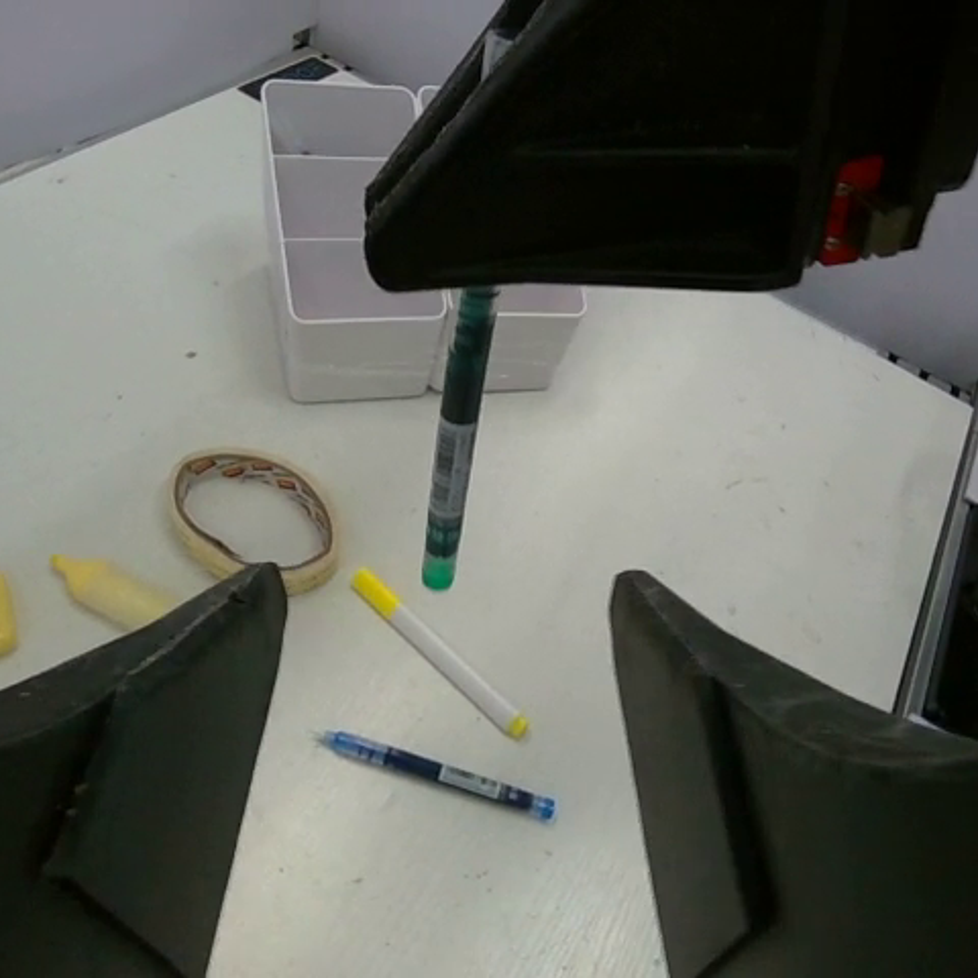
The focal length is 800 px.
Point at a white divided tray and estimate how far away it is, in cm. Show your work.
Position in the image: (359, 341)
Opposite edges: (342, 86), (368, 397)
Size in the image = sqrt((368 - 342)**2 + (397 - 86)**2) = 312 px
Actual size ~ 19.8 cm
Distance = focal length * actual size / size in the image = 800 * 19.8 / 312 = 50.8 cm
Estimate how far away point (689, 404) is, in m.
0.590
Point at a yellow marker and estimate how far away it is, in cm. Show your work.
Position in the image: (369, 585)
Opposite edges: (355, 573), (524, 735)
Size in the image = sqrt((524 - 355)**2 + (735 - 573)**2) = 234 px
Actual size ~ 12.4 cm
Distance = focal length * actual size / size in the image = 800 * 12.4 / 234 = 42.4 cm
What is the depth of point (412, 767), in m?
0.382
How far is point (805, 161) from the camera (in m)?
0.129
